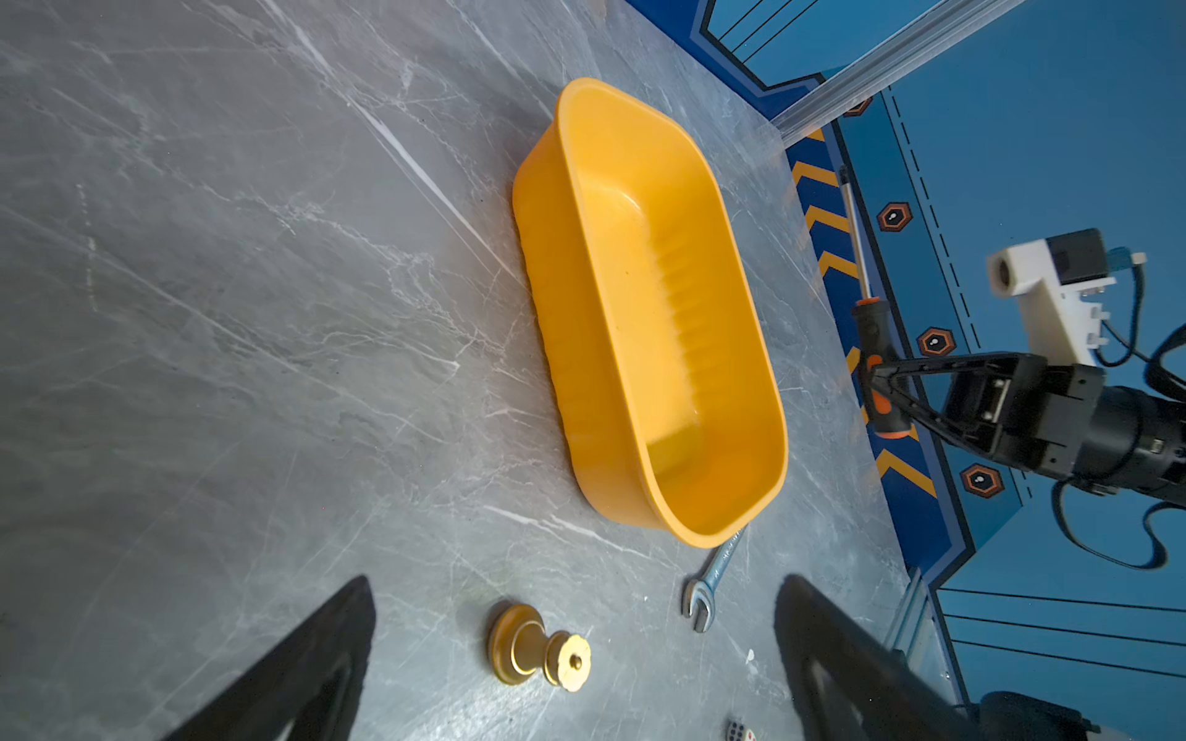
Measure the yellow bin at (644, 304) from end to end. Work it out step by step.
Physical size ≈ 23.4 cm
Edge pixels: (588, 79), (705, 547)
Size in the image = √((705 − 588)² + (547 − 79)²) = 482 px
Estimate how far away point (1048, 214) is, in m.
0.554
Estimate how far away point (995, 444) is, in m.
0.273
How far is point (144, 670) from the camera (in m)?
0.120
